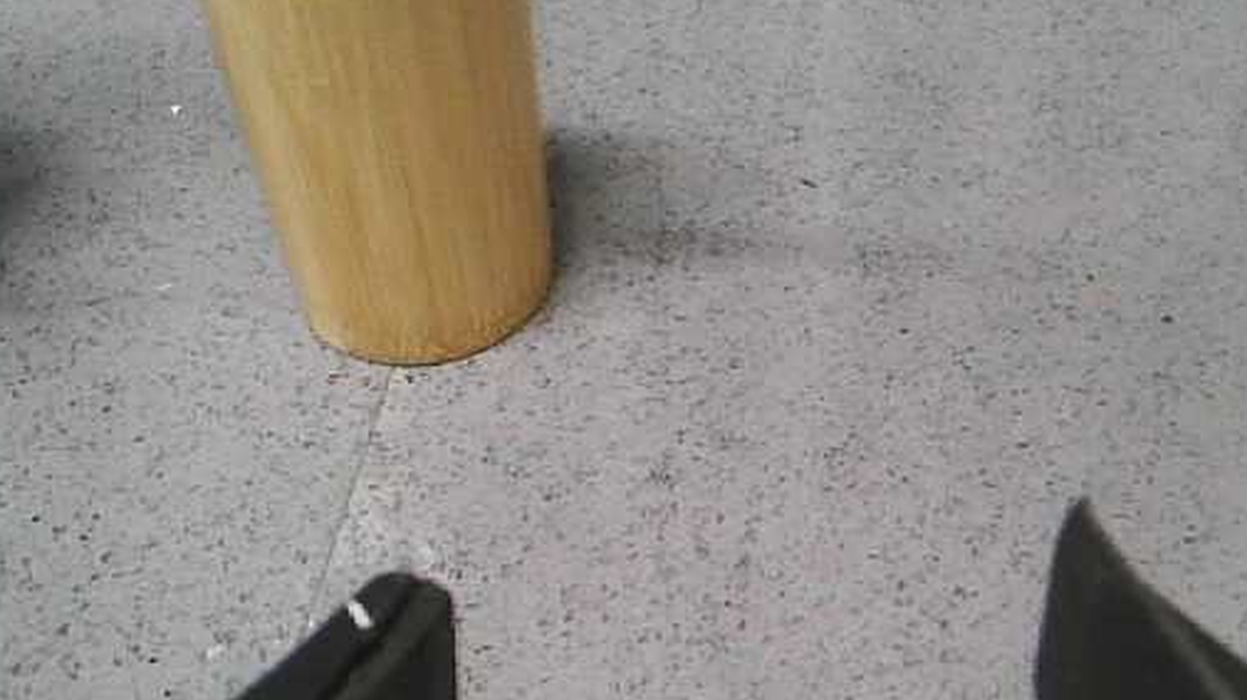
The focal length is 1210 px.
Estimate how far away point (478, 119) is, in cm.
31.7
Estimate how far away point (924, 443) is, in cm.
35.3
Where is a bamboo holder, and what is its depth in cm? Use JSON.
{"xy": [374, 63], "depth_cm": 29.0}
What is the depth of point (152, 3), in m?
0.50
